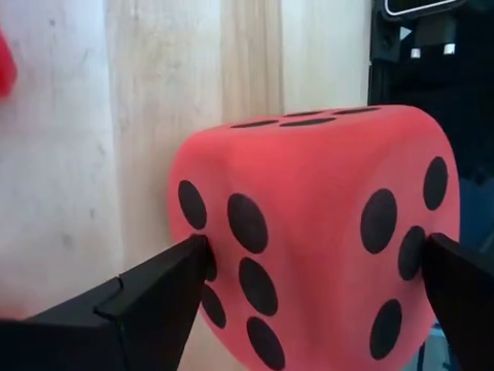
Question: For the fingers to point straight at the pink-red die at (309, 232), how much horizontal and vertical travel is needed in centimeters? Number only. Positive means left and down.
Answer: 0.4, -2.1

